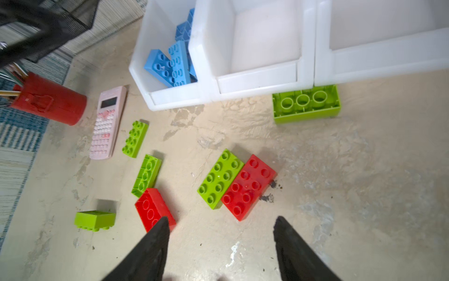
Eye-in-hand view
[request] Can you tell me whether the red lego seen at <256, 175> or the green lego seen at <312, 103> is farther from the gripper's fingertips?
[reply] green lego
[request] Ignoring left and right, is the green brick seen at <138, 132> up or down from the red lego seen at <256, 175> in the picture?
[reply] up
[request] Would the gripper have to move left to line up with the green brick seen at <138, 132>? Write 1 for yes and 0 for no.
[reply] 1
[request] With respect to the green lego seen at <312, 103>, where is the green brick seen at <138, 132> in depth from the camera: closer or farther?
[reply] farther
